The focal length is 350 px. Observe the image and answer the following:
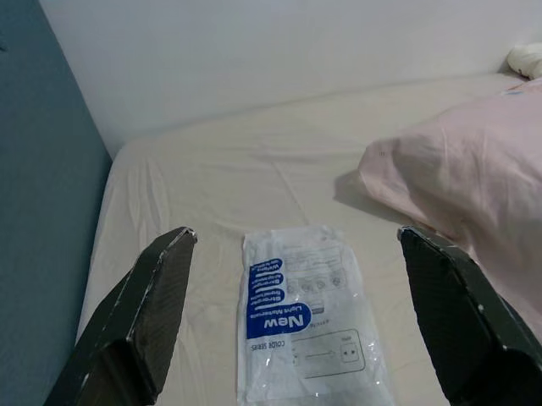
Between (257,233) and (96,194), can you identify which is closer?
(257,233)

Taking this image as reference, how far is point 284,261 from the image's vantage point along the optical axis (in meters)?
0.540

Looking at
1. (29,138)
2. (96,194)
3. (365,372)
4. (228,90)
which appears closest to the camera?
(365,372)

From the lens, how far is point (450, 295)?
0.080 metres

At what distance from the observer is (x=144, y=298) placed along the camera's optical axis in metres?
0.073

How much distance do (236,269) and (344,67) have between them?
2.024 feet

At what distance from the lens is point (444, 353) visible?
0.081 meters

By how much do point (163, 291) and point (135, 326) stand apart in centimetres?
1.5

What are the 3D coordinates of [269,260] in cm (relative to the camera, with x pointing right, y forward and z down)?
(-0.5, 54.8, 9.1)

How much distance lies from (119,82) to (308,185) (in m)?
0.497

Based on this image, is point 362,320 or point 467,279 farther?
point 362,320

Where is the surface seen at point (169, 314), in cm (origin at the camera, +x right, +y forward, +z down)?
(-2.6, 8.6, 2.8)

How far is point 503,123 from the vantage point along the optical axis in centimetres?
49.5

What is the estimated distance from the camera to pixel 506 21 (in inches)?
36.19

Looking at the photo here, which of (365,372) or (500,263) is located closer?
(365,372)

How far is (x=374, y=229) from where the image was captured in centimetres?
56.5

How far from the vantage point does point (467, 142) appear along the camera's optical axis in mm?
489

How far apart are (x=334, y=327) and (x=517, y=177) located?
0.300 m

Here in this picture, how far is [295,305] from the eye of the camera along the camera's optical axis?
18.98 inches

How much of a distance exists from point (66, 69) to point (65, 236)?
1.170 feet

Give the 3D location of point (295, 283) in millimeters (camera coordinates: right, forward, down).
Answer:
(32, 507, 118)

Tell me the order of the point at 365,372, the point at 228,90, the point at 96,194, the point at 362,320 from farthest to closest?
the point at 228,90, the point at 96,194, the point at 362,320, the point at 365,372

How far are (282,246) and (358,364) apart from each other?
0.697 ft
